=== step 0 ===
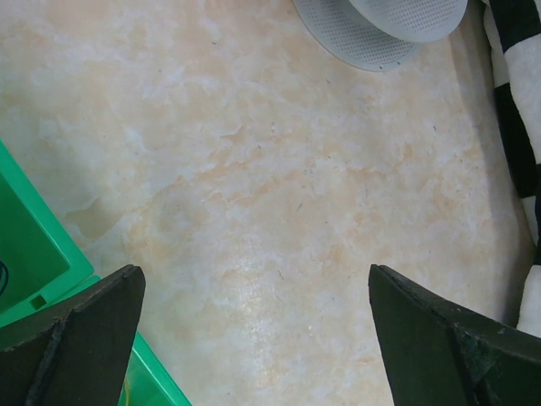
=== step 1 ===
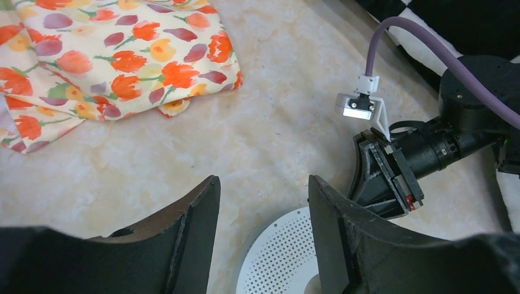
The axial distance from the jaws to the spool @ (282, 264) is 0.2 inches.
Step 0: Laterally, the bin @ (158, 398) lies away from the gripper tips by 2.6 inches left.
